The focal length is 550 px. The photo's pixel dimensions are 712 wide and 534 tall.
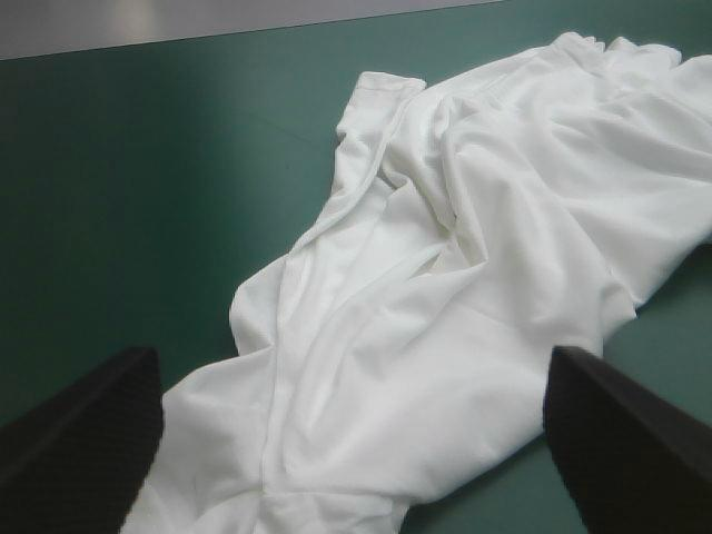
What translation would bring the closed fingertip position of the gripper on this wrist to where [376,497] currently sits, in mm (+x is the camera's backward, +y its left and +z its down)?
(-106, -9, 74)

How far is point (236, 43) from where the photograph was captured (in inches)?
24.24

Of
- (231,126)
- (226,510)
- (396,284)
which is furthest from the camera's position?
(231,126)

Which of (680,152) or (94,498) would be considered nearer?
(94,498)

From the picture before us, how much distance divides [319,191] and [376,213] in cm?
4.9

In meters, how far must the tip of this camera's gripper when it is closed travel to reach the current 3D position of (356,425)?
0.14

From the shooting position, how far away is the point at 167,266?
1.108ft

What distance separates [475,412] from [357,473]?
62 millimetres

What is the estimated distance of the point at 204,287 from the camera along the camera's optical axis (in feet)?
1.06

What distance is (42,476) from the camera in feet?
0.25

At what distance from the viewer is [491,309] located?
0.30 m

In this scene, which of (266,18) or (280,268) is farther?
(266,18)

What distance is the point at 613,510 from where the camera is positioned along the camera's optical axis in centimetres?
9.4

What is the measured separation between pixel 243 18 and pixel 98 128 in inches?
10.70

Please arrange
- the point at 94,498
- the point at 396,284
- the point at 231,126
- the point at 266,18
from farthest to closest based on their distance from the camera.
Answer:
the point at 266,18 > the point at 231,126 > the point at 396,284 > the point at 94,498

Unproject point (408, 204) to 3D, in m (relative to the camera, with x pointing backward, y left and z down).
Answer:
(-0.375, -0.039, -0.024)

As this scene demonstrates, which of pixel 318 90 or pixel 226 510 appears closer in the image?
pixel 226 510

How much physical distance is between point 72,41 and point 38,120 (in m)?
0.18

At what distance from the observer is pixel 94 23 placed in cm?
65.2

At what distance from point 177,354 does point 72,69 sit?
16.51 inches

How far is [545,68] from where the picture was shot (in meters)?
0.47

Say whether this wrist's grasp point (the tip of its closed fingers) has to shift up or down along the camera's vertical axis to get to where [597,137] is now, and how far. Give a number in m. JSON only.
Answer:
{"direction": "up", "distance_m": 0.103}

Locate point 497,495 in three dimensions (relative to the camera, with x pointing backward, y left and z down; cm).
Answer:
(-23.0, -6.1, 10.6)

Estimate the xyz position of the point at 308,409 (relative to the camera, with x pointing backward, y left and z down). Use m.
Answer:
(-0.257, 0.020, 0.079)

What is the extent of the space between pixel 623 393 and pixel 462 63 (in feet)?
1.66

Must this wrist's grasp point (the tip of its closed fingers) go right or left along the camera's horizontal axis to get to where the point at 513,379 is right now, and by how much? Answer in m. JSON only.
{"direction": "right", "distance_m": 0.077}

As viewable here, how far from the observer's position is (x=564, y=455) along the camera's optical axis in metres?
0.11
